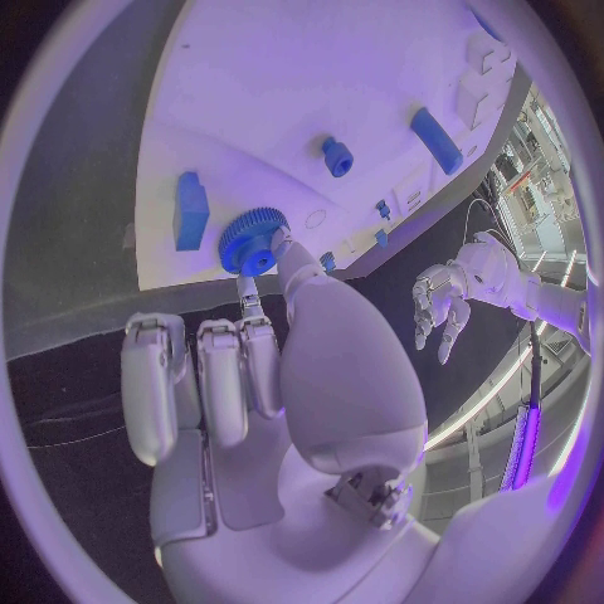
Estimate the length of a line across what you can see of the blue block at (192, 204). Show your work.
True span ≈ 3.2 cm
Endpoints: (192, 171), (192, 251)
Apparent span = 251 − 171 = 80 px
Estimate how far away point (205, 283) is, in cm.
16.8
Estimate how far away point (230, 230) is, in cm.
11.2
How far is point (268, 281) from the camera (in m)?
0.250
